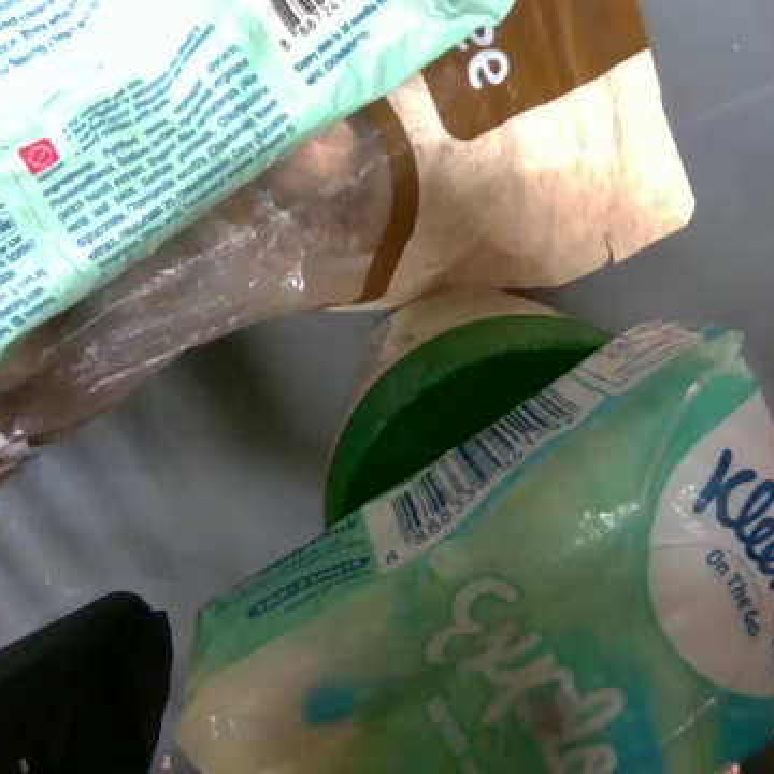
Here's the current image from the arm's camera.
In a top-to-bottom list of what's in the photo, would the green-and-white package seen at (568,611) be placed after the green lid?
Yes
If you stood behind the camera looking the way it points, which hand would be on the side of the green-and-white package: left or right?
Right
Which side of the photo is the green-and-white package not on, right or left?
Left
